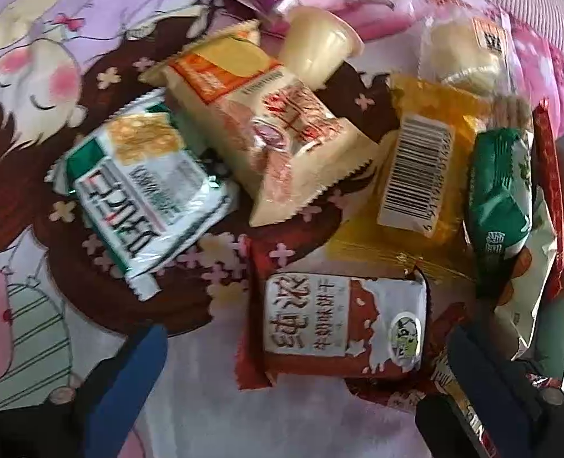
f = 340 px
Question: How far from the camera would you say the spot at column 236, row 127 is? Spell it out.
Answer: Thirteen centimetres

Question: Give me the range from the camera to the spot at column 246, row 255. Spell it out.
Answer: Fifteen centimetres

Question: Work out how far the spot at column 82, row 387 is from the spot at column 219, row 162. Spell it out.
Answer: Ten centimetres

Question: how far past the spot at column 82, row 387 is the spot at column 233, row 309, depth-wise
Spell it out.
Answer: Seven centimetres

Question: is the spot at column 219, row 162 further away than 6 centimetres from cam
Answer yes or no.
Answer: Yes

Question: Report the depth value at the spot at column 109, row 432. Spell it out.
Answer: Seven centimetres

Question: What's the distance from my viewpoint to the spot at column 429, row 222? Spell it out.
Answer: Thirteen centimetres

